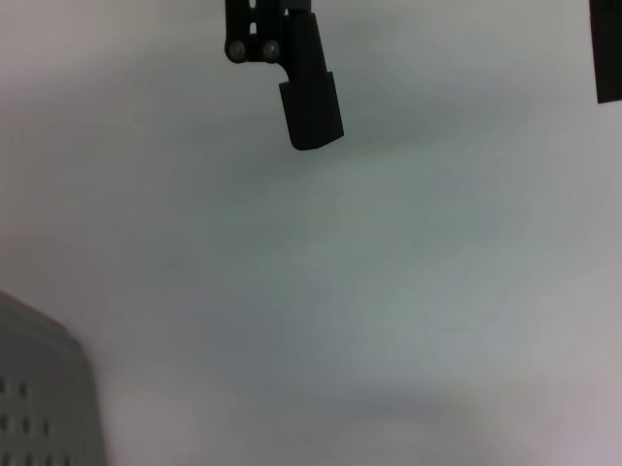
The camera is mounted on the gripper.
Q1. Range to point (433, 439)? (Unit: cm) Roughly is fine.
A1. 20 cm

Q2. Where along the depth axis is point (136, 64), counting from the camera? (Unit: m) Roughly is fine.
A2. 0.28 m

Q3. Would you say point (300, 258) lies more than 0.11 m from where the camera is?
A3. yes

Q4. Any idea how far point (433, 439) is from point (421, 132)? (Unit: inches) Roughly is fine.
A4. 5 in

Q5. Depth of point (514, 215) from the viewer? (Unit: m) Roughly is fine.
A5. 0.23 m

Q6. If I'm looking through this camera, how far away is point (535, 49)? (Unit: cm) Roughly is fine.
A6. 25 cm

